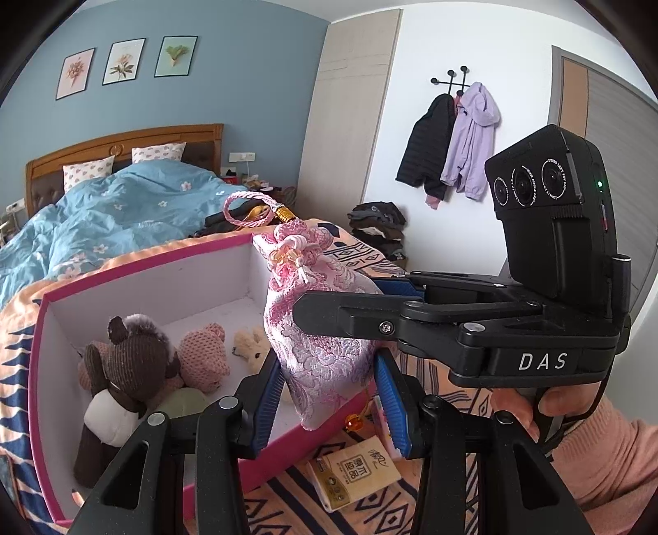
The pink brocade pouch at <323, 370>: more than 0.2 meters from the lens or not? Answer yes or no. no
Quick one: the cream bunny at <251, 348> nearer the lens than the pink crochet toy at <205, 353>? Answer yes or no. no
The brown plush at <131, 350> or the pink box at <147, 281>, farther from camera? The farther one is the pink box.
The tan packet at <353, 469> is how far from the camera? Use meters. Estimated at 0.183 meters.
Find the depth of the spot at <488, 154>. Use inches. The camera is 41.5 inches from the spot at <488, 154>.
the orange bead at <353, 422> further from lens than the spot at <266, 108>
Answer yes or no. no
